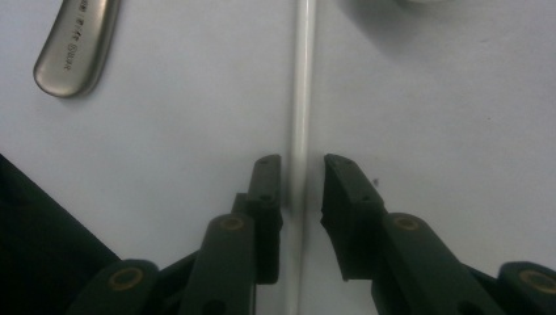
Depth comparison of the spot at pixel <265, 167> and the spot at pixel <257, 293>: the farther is the spot at pixel <257, 293>.
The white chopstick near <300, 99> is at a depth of 10.8 centimetres.
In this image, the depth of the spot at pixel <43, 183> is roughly 11.3 centimetres.
